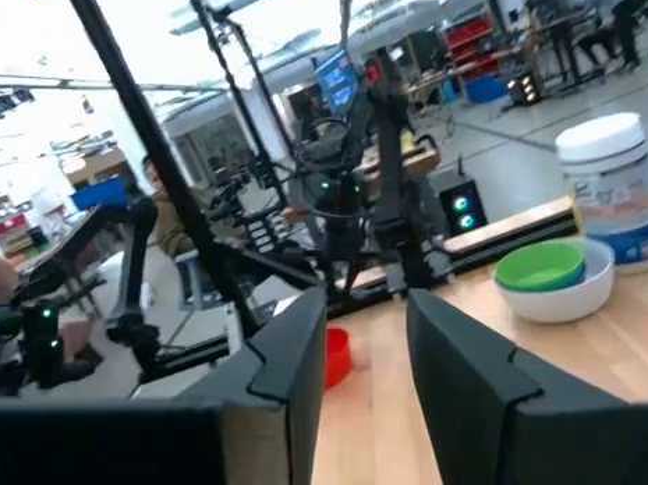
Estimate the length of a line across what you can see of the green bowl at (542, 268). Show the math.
True size ≈ 12.5 cm
Opposite edges: (496, 266), (583, 266)
Size in the image = 583 - 496 = 87 px
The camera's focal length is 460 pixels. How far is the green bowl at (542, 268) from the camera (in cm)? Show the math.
Depth = focal length × true size / size in the image = 460 × 12.5 / 87 = 66.1 cm
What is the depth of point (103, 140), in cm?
454.0
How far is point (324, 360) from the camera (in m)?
0.097
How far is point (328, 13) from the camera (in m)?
5.277
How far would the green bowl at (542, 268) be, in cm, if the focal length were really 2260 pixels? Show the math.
Depth = focal length × true size / size in the image = 2260 × 12.5 / 87 = 324.7 cm
